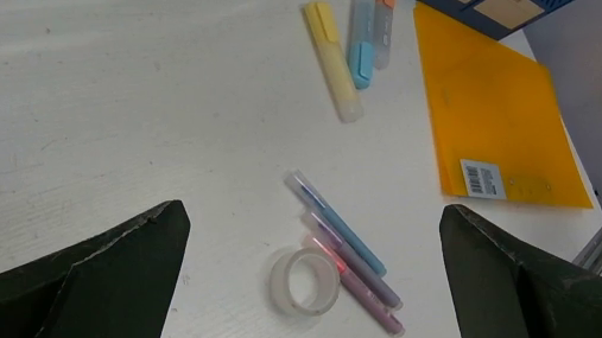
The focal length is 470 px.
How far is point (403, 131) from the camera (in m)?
0.48
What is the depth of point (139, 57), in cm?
32.5
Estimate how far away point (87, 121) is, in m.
0.29
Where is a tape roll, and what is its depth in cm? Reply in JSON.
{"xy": [322, 266], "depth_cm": 36.0}
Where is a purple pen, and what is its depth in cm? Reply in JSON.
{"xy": [338, 244], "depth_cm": 38.0}
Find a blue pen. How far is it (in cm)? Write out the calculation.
Position in the image: (296, 180)
Opposite edges: (289, 173), (381, 275)
Size in the image = sqrt((381 - 289)^2 + (275 - 173)^2) = 137 px
True size ≈ 11.9 cm
Distance from the camera = focal length * true size / size in the image = 470 * 11.9 / 137 = 40.8 cm
